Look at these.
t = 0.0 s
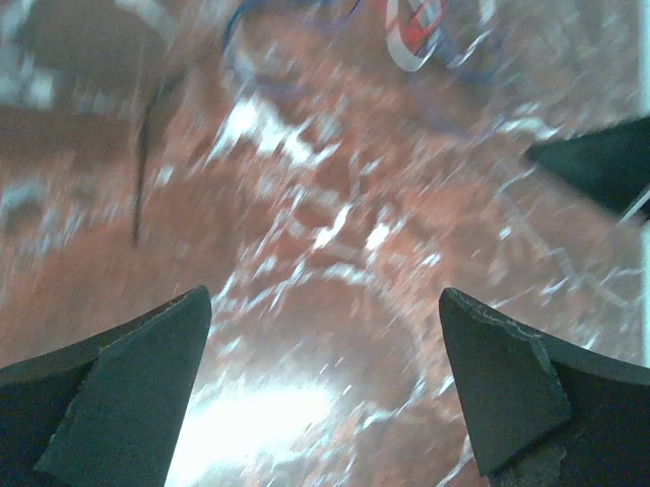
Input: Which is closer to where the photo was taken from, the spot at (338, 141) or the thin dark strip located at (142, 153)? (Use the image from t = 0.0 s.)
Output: the thin dark strip located at (142, 153)
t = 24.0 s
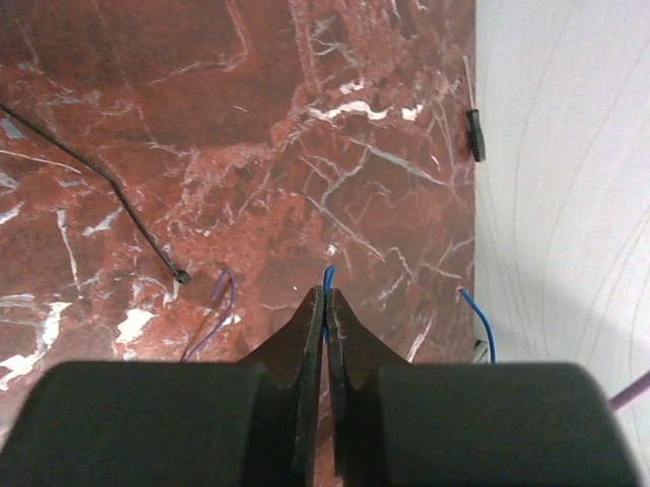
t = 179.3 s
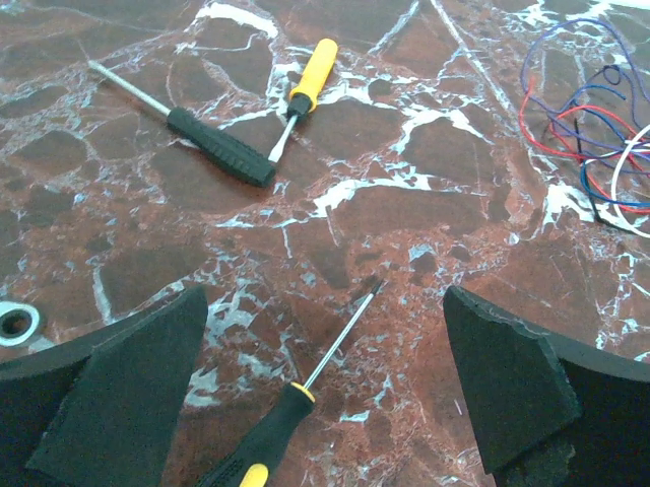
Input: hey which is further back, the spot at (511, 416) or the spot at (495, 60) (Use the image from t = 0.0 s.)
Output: the spot at (495, 60)
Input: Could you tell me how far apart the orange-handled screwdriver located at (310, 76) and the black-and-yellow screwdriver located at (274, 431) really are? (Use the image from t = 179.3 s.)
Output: 0.225 m
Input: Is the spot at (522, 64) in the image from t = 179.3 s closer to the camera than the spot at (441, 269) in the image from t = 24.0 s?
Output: yes
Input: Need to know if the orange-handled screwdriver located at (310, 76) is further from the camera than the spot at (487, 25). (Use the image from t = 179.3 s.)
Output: no
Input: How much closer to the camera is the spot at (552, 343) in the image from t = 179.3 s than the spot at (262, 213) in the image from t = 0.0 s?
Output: 0.178 m
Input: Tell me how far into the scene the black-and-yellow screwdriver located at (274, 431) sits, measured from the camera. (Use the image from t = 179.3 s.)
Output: 0.164 m
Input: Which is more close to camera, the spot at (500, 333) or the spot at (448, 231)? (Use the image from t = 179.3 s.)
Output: the spot at (500, 333)
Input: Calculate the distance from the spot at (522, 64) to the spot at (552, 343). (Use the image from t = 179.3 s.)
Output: 0.358 m
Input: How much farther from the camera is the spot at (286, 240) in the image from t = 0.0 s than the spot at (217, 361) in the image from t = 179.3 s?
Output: 0.092 m
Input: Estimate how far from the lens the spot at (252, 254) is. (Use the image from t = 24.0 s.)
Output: 0.273 m
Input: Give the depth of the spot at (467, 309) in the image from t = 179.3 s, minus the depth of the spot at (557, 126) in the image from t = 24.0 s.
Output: -0.436 m
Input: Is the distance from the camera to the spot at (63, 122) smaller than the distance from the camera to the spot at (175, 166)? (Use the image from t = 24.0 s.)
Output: yes
